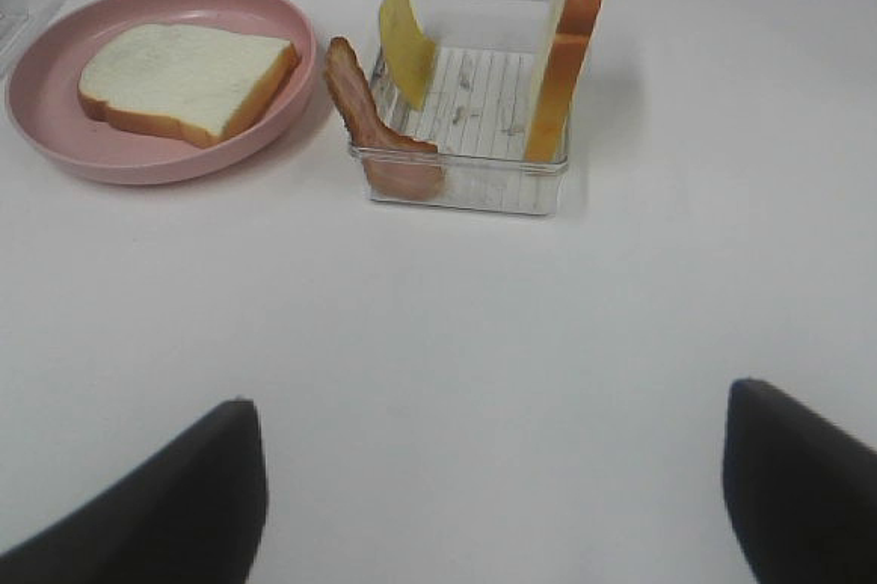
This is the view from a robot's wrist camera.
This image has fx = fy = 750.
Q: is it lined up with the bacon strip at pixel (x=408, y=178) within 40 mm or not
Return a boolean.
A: False
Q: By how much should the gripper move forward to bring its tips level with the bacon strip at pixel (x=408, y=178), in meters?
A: 0.344
